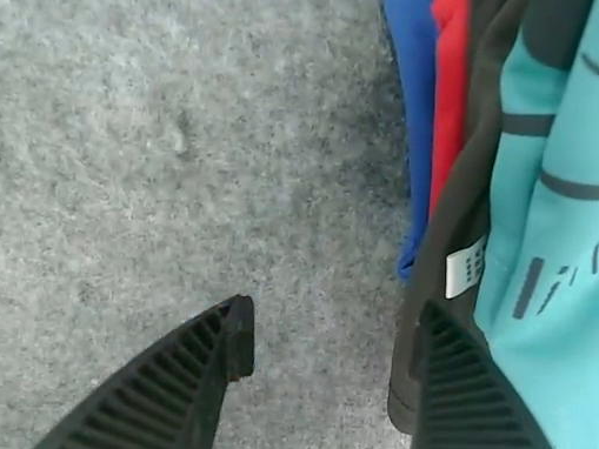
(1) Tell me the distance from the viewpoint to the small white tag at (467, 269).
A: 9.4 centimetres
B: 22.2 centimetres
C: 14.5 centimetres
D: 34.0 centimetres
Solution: C
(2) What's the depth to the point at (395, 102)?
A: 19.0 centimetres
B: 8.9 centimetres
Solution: A
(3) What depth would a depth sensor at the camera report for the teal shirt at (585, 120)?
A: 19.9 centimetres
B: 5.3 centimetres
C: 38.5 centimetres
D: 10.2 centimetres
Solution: D
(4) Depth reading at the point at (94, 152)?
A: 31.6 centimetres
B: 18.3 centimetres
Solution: B
